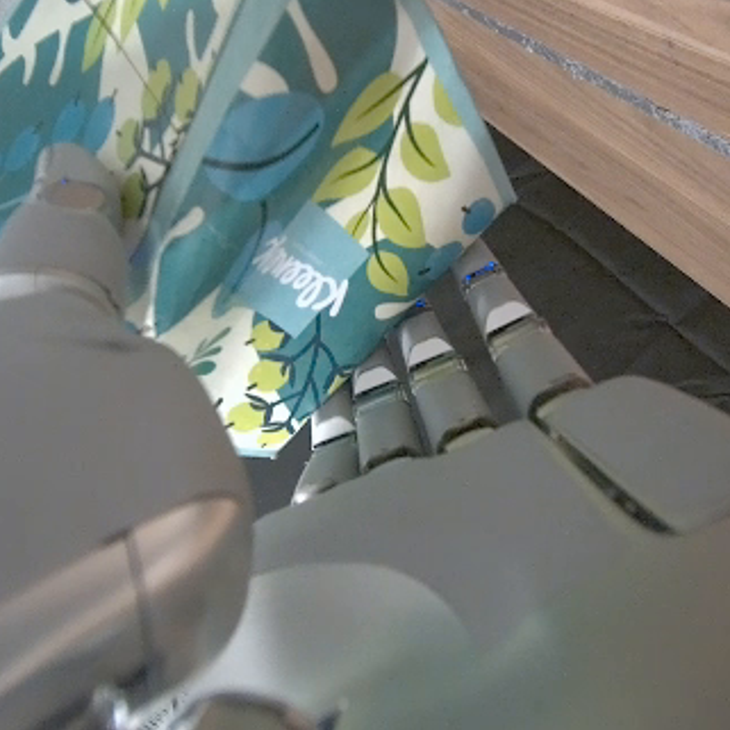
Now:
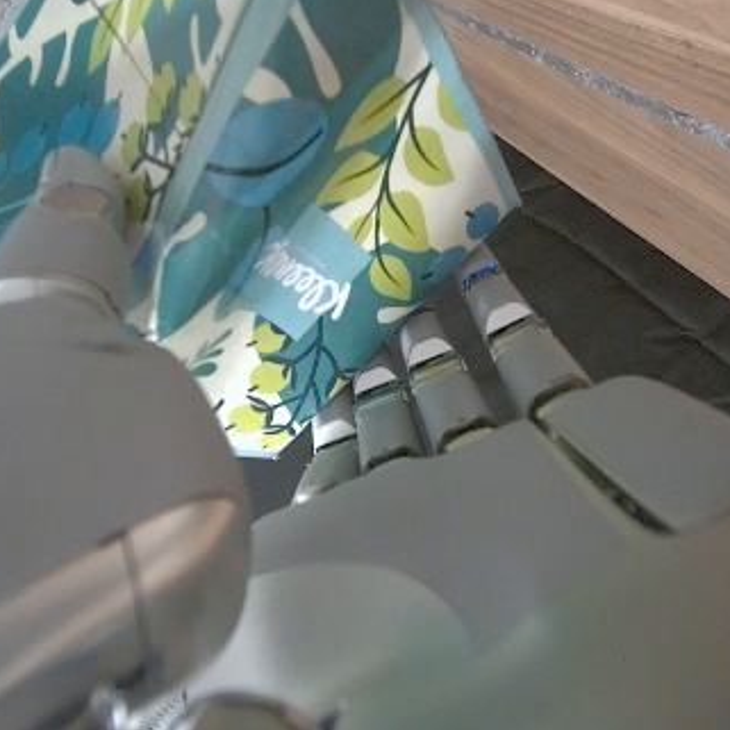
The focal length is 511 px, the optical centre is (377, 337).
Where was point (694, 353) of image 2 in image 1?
[668, 338]
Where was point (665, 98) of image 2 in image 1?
[647, 93]
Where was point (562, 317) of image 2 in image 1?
[547, 305]
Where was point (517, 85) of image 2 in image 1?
[508, 73]
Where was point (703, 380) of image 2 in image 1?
[675, 364]
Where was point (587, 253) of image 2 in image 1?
[571, 240]
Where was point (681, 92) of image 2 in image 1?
[661, 87]
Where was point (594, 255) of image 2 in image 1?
[577, 242]
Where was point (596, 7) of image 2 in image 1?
[585, 3]
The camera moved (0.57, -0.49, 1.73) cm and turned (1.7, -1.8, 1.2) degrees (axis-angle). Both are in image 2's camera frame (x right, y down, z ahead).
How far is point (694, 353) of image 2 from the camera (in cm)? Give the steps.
Same point in image 1: (668, 338)
Lens distortion: small
Without the rotation = (668, 338) rotated by (-1.7, 1.8, -1.2) degrees = (690, 347)
Parallax in y = 347 - 353 = -6 px, too small to triangulate
Depth ≈ 53.6 cm
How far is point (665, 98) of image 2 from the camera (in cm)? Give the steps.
Same point in image 1: (647, 93)
Lens distortion: small, but non-square pixels can throw off triangulation
Depth ≈ 35.1 cm
